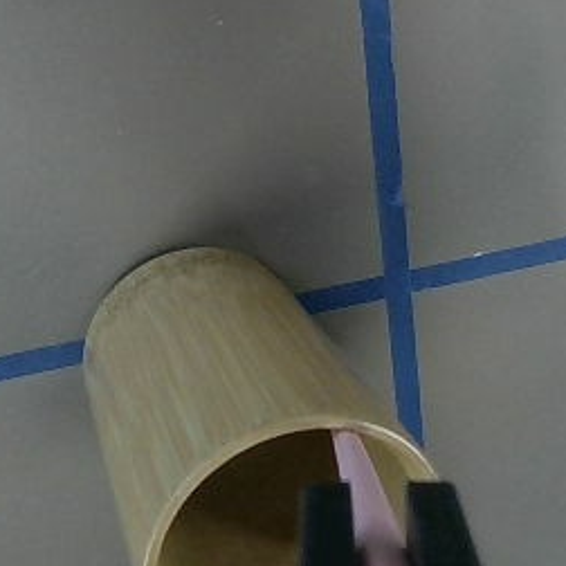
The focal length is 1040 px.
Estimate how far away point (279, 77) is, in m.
0.35
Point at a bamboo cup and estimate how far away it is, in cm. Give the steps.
Location: (221, 389)
Opposite edges: (117, 497), (328, 345)
Apparent span = sqrt((328 - 117)^2 + (497 - 345)^2) = 260 px
Actual span ≈ 6.7 cm
Depth = focal length * actual span / apparent span = 1040 * 6.7 / 260 = 26.8 cm
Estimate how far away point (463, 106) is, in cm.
36.9
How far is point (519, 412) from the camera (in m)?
0.43
